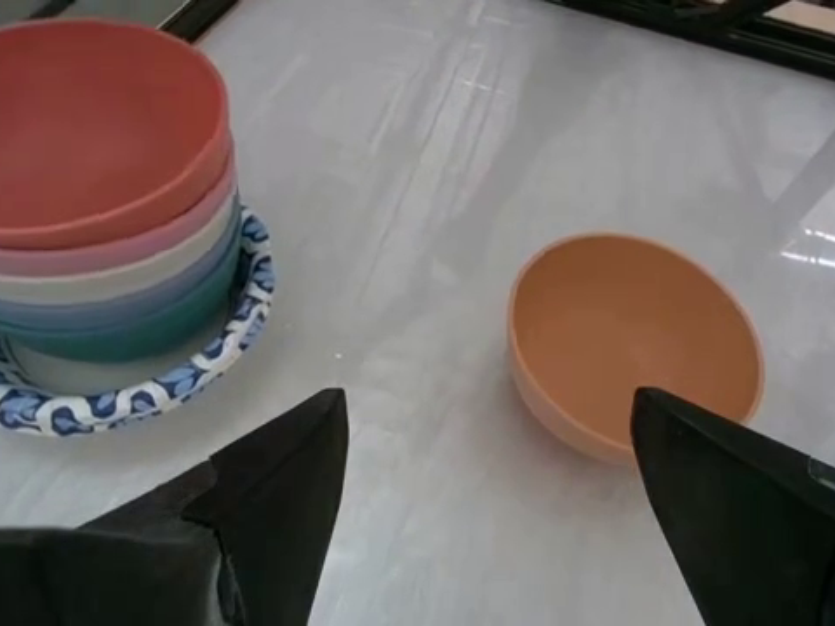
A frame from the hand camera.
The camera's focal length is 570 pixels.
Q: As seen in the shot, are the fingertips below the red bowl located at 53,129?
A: yes
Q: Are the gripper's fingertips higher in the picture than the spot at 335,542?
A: yes
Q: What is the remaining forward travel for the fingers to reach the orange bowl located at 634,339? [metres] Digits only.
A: 0.272
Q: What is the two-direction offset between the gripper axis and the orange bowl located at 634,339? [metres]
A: 0.127 to the right / 0.093 down
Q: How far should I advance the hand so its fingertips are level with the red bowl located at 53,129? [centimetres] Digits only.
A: 23.5
